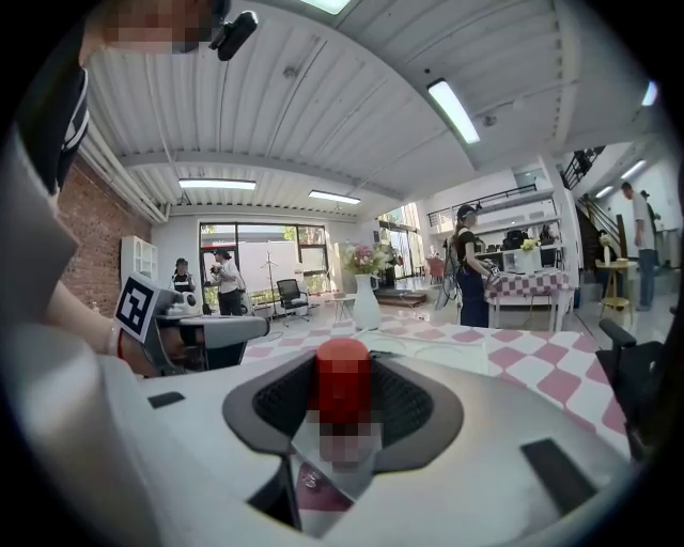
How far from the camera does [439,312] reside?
286.0 cm

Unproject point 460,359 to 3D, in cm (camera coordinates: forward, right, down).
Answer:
(18.8, 17.2, 13.4)

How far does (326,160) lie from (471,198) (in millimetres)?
6677

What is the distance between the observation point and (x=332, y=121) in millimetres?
1640

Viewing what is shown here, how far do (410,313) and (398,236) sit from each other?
329.3cm

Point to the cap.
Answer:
(342, 387)

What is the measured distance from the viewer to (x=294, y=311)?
3.974 meters

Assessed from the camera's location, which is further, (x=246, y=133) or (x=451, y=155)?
(x=451, y=155)

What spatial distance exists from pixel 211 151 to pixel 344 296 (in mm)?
2916

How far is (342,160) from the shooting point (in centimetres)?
252.1

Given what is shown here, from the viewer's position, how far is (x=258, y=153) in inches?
77.80

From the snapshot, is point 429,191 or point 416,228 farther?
point 416,228

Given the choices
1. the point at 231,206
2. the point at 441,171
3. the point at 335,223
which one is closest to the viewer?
the point at 441,171

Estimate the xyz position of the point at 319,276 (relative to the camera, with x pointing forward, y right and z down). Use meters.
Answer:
(4.886, -0.733, 0.226)

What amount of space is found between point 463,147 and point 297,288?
4317 millimetres

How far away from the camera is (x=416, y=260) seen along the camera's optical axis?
19.935 feet

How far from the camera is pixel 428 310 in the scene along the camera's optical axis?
3135 millimetres

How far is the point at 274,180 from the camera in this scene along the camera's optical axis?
2793mm
